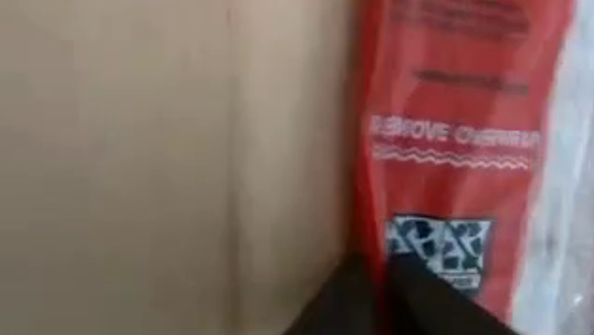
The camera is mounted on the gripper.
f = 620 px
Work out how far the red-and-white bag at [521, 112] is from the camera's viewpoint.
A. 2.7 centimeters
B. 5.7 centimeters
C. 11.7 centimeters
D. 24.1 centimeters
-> C
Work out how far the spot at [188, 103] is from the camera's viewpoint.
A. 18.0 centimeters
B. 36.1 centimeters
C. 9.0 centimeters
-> C
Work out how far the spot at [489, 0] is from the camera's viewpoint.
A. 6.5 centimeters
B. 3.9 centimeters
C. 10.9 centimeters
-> C
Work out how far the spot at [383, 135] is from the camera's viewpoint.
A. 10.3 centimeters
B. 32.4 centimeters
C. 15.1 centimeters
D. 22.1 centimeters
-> A
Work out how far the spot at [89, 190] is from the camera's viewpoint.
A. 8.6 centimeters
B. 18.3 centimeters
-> A
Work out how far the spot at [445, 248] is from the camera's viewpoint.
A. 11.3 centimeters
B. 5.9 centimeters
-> A
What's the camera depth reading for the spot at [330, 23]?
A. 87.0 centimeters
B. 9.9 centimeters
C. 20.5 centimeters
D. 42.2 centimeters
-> B
